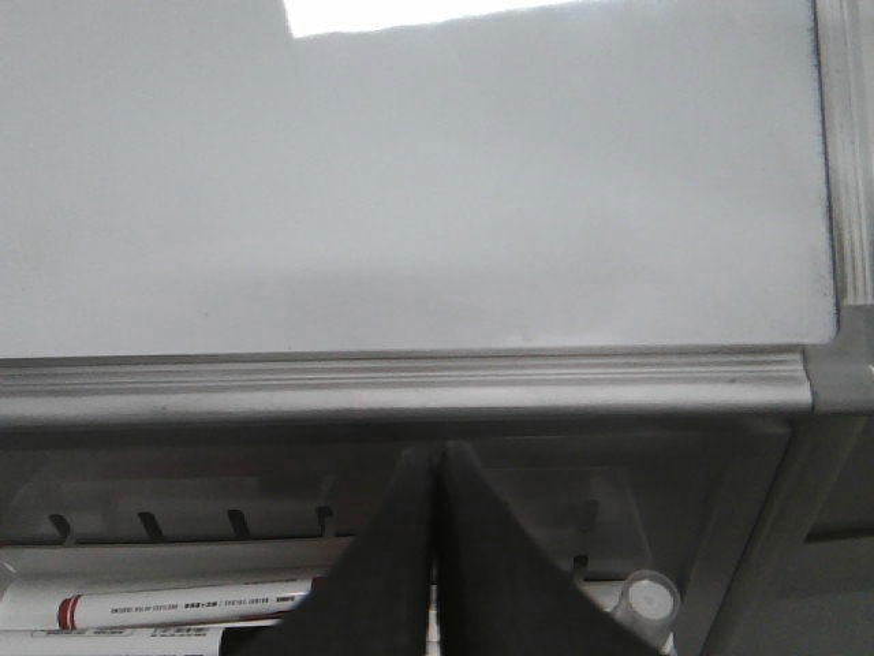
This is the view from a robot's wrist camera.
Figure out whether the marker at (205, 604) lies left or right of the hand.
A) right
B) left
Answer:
B) left
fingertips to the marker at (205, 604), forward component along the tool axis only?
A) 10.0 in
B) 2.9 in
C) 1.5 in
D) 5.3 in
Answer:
D) 5.3 in
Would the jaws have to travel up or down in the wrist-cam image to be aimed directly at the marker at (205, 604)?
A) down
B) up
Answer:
A) down
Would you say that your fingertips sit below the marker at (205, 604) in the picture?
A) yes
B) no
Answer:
B) no
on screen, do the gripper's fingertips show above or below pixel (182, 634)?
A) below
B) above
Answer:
B) above
